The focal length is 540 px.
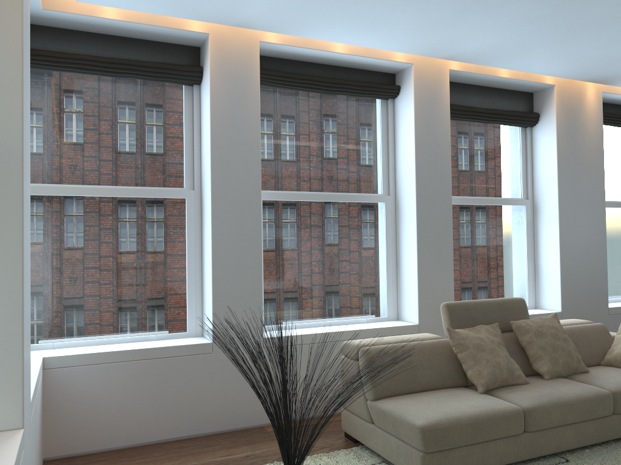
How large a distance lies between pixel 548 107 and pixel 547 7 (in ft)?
6.89

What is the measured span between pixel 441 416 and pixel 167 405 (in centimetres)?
194

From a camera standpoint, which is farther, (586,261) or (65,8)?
(586,261)

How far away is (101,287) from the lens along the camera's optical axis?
4.01 metres

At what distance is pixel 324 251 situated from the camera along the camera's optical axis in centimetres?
477

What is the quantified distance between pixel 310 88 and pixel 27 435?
11.2 ft

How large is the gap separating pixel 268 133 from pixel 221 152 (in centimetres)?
68

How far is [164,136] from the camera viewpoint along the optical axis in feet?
14.0

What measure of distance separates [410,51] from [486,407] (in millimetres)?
2860

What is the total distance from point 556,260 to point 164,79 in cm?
417

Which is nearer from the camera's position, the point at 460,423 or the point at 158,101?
the point at 460,423

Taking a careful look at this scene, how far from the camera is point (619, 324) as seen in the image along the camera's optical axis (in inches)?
228

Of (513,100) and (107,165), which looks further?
(513,100)

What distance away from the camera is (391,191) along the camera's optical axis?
16.6 feet

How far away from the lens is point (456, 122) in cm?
546

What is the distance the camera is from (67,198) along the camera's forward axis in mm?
3933

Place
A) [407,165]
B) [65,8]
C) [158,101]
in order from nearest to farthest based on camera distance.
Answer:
[65,8] → [158,101] → [407,165]

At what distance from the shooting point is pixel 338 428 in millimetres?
4048

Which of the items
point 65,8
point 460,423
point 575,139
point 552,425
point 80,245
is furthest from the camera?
point 575,139

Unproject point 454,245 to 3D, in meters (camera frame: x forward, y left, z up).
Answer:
(5.35, -1.43, -0.13)

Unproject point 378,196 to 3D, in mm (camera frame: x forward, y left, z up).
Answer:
(5004, -635, 336)

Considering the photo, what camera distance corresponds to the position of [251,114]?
4181mm

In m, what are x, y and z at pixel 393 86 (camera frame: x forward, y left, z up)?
(4.96, -0.76, 1.35)
